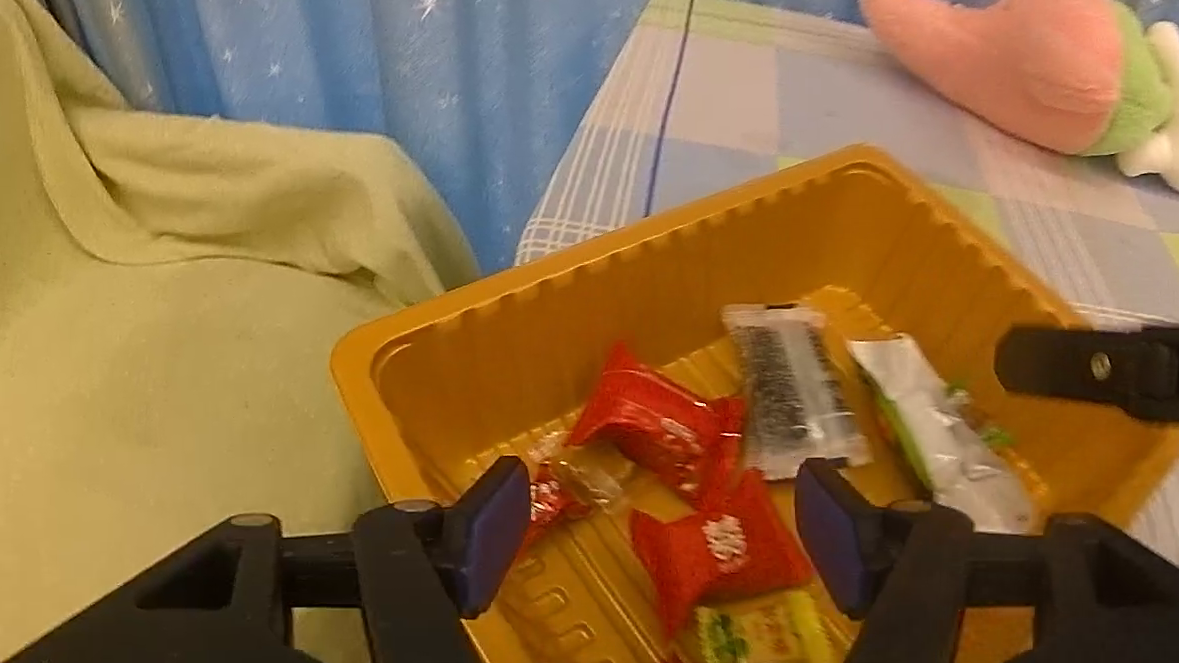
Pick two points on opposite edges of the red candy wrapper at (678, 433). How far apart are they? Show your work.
Real size ≈ 6.1 cm
Endpoints: (594, 391), (735, 461)
Size in pixels = √((735 - 594)² + (461 - 391)²) = 157 px
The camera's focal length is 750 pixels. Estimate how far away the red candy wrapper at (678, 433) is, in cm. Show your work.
Distance = focal length × real size / size in pixels = 750 × 6.1 / 157 = 29.1 cm
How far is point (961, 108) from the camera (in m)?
0.55
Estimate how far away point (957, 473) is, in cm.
28.0
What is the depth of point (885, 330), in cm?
36.1
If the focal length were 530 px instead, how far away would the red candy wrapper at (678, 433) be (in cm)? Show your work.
Distance = focal length × real size / size in pixels = 530 × 6.1 / 157 = 20.6 cm
